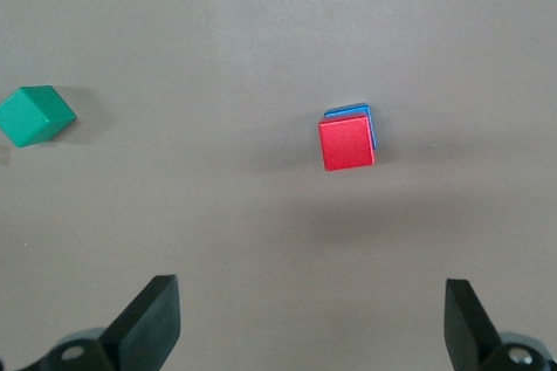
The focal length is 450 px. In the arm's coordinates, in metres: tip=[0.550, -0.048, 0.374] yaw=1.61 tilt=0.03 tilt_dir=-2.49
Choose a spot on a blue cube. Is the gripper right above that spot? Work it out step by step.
Blue cube: pixel (352, 110)
Where the gripper would land: (337, 157)
Gap right in the image ≈ 0.016 m
Gap up in the image ≈ 0.043 m
Image right, in the arm's axes = (cos(yaw), sin(yaw)) = (cos(1.61), sin(1.61)) = (-0.039, 0.999)
Image up, in the arm's axes = (-sin(yaw), cos(yaw)) = (-0.999, -0.039)
Move = gap right × image right + gap up × image up = 0.016 × (-0.039, 0.999) + 0.043 × (-0.999, -0.039) = (-0.044, 0.014) m
Target = tip + move = (0.550, -0.048) + (-0.044, 0.014) = (0.506, -0.034) m
Length of the move = √((-0.044)² + 0.014²) = 0.046 m
Lined up (within 0.02 m)? 0.046 ≥ 0.02, so no
